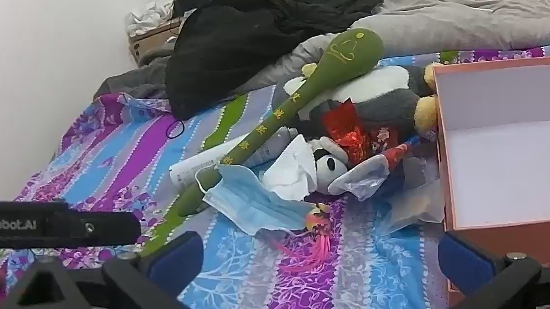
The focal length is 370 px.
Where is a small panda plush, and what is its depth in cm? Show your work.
Pixel: (330, 156)
Edges: (315, 166), (348, 161)
Apparent size = √((348 - 315)² + (166 - 161)²) = 33 px
True size ≈ 4.8 cm
Distance = focal length × true size / apparent size = 370 × 4.8 / 33 = 53.8 cm
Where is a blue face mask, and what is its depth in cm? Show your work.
Pixel: (239, 195)
Edges: (242, 230), (265, 189)
Apparent size = √((265 - 242)² + (230 - 189)²) = 47 px
True size ≈ 6.9 cm
Distance = focal length × true size / apparent size = 370 × 6.9 / 47 = 54.3 cm
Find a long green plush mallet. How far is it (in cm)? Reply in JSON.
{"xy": [355, 52], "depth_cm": 58.7}
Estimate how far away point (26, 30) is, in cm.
119.6
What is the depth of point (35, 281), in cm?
6.8
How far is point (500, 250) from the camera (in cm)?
27.8
